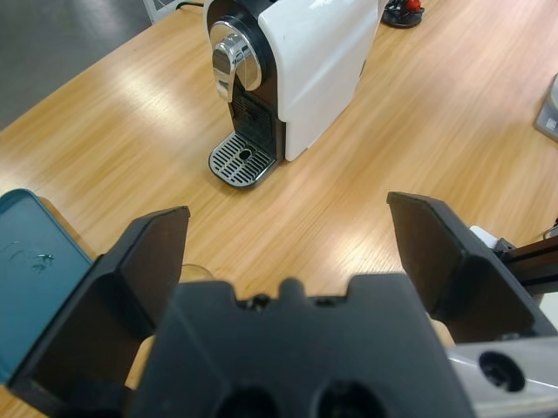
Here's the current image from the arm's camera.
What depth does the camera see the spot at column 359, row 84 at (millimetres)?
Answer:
472mm
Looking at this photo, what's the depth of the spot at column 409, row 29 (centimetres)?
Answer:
53cm
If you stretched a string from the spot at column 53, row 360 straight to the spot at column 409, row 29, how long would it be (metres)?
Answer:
0.71m
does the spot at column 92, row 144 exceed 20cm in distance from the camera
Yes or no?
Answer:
yes
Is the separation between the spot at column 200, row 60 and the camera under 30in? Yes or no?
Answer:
yes
